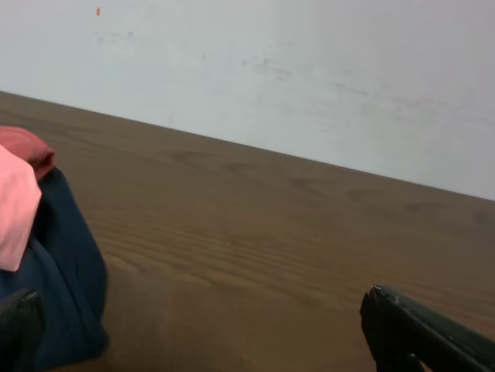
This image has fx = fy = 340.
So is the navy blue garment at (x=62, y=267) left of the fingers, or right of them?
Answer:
Left.
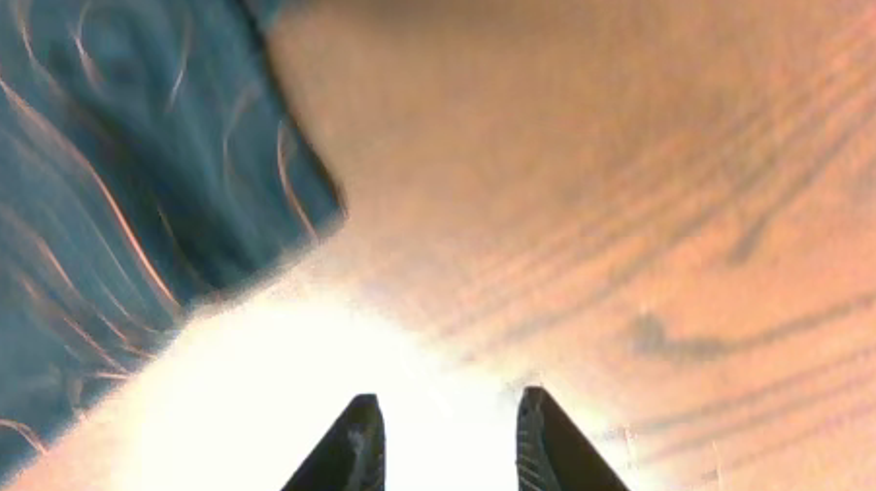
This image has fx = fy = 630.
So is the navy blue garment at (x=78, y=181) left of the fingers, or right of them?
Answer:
Left.
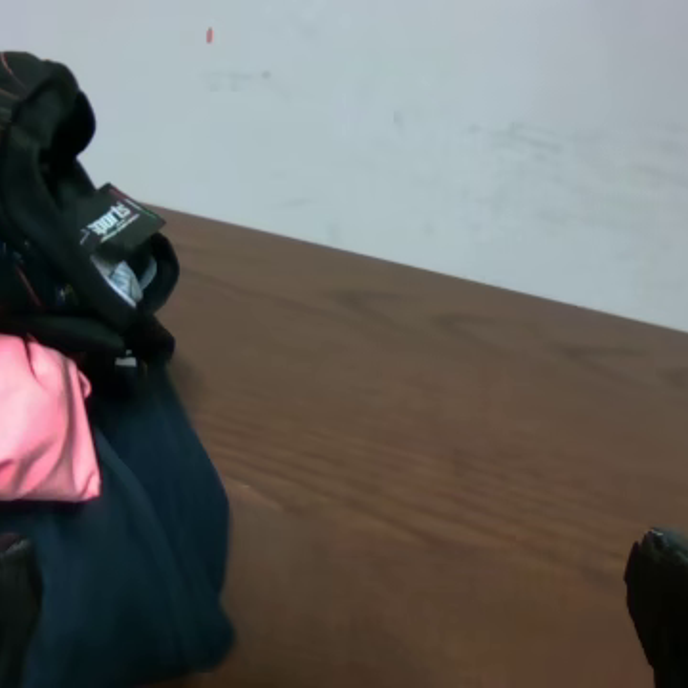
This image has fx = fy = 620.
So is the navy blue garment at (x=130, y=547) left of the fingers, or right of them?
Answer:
Left.
